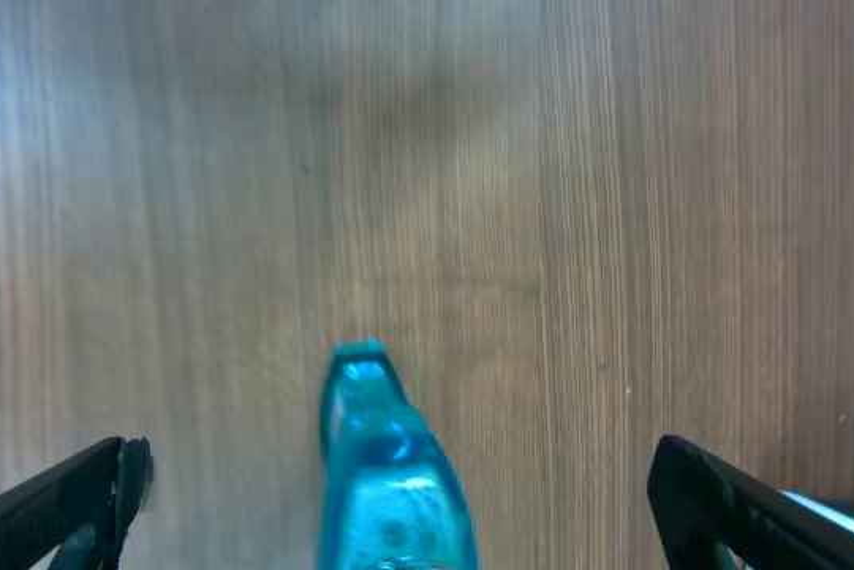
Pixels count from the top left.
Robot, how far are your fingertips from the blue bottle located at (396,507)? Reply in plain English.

About 2.2 cm from the blue bottle located at (396,507).

